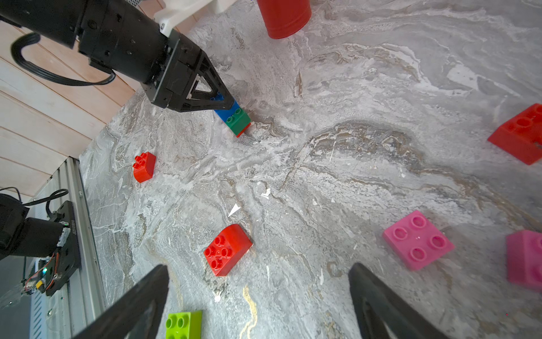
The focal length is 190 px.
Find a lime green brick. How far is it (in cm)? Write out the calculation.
Position in the image: (183, 324)
Edge pixels: (165, 324), (201, 324)
Apparent span = 201 - 165 = 36 px
Physical span ≈ 3.8 cm
Distance from the camera = focal length * physical span / apparent span = 190 * 3.8 / 36 = 20.1 cm
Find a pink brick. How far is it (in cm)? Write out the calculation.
Position in the image: (418, 243)
Edge pixels: (399, 256), (435, 226)
Apparent span = sqrt((435 - 399)^2 + (256 - 226)^2) = 47 px
Physical span ≈ 3.5 cm
Distance from the camera = focal length * physical span / apparent span = 190 * 3.5 / 47 = 14.1 cm
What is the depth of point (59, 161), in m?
0.570
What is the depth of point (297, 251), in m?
0.202
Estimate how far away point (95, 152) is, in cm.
53.6
